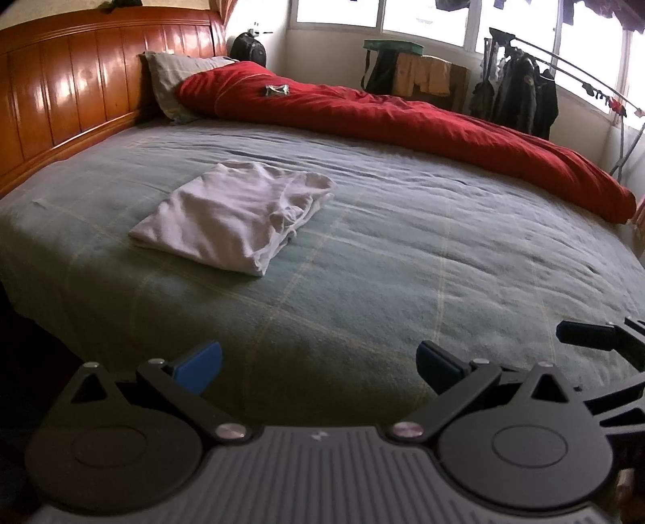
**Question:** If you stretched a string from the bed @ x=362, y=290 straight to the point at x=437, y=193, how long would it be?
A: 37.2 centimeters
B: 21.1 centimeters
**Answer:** A: 37.2 centimeters

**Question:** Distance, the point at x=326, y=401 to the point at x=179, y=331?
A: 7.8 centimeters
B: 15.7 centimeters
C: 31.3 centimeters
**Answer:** B: 15.7 centimeters

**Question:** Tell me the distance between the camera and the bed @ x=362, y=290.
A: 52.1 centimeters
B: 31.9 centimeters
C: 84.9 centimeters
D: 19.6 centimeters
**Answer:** B: 31.9 centimeters

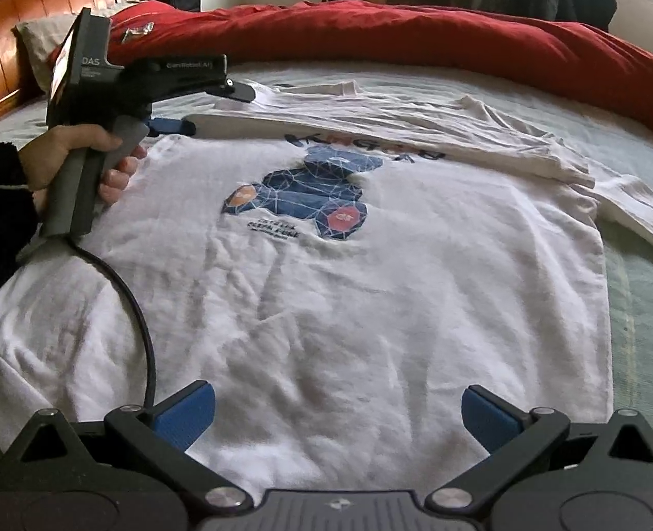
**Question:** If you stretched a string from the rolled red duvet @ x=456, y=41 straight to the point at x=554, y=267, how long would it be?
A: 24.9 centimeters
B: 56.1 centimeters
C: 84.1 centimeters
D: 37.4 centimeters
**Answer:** B: 56.1 centimeters

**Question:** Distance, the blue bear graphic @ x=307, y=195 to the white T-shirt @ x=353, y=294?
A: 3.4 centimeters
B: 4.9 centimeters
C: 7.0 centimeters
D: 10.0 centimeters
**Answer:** D: 10.0 centimeters

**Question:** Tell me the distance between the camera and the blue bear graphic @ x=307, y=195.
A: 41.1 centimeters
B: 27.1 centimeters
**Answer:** B: 27.1 centimeters

